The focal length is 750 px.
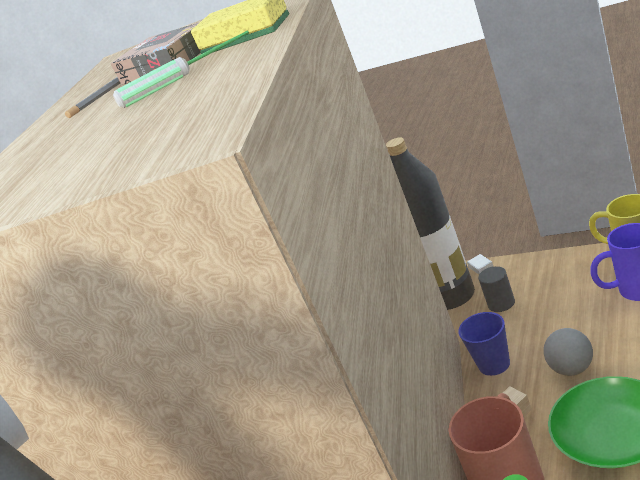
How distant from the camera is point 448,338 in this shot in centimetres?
111.4

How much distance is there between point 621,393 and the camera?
98.4cm

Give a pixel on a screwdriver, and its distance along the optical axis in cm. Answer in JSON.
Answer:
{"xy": [161, 77], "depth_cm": 71.9}

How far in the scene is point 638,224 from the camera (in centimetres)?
113.1

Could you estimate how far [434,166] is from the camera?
386.0cm

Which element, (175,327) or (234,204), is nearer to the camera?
(234,204)

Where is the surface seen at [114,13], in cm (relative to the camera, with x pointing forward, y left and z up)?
(464.7, 127.8, 140.9)

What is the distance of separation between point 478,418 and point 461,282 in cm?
36.6

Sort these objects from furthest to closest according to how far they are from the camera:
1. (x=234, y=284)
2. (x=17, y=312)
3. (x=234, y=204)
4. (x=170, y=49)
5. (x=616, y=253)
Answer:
(x=616, y=253)
(x=170, y=49)
(x=17, y=312)
(x=234, y=284)
(x=234, y=204)

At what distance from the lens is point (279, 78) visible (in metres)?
0.626

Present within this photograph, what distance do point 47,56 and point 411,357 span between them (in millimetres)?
4000

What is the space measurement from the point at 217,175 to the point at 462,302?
0.865 meters

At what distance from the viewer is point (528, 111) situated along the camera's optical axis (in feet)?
8.834

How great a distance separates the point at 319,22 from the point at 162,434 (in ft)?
1.565

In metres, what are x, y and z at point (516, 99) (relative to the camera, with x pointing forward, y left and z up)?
(2.681, -0.705, 0.504)

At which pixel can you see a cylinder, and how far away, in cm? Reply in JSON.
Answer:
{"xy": [496, 289], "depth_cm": 121.3}

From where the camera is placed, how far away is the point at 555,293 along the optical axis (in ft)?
4.015

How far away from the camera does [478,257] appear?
4.476 ft

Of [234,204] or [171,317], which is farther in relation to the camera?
[171,317]
